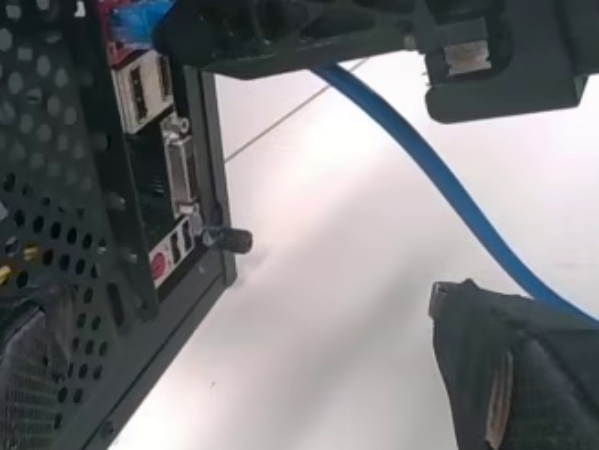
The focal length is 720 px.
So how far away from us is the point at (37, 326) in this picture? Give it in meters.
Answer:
0.084 meters
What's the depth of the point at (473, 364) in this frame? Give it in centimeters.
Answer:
9.3 centimeters
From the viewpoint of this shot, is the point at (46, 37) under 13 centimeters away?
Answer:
no
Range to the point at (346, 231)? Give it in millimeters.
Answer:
337 millimeters
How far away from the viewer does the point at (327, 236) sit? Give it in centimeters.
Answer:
33.5 centimeters
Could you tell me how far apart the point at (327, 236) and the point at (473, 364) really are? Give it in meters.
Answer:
0.243 meters
